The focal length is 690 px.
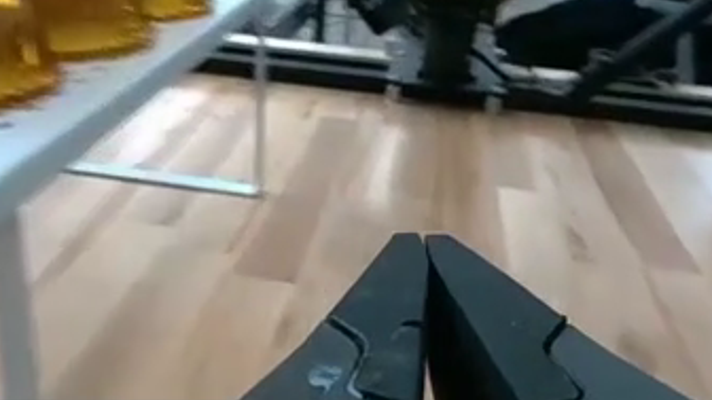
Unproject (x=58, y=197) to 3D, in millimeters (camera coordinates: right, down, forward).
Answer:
(-198, -2, 458)

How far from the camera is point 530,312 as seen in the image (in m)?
0.078

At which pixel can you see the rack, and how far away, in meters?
(1,155), 0.189 meters

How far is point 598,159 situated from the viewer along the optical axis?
0.580 metres

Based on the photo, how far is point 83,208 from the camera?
447 millimetres

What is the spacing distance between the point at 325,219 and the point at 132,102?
0.728ft

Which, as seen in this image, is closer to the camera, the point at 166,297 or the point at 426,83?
the point at 166,297

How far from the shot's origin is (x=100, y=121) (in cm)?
23.1

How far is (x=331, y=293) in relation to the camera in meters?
0.393

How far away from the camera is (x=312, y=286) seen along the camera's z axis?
1.306ft

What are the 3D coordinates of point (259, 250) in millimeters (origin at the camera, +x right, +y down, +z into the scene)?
(-59, 30, 423)

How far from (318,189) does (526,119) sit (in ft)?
0.836

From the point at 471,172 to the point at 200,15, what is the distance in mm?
266

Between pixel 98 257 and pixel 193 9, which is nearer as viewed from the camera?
pixel 193 9

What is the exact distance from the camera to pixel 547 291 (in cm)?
41.3

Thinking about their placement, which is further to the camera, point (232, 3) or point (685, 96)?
point (685, 96)

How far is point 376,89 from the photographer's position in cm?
69.9

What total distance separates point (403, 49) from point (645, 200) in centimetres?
33.1
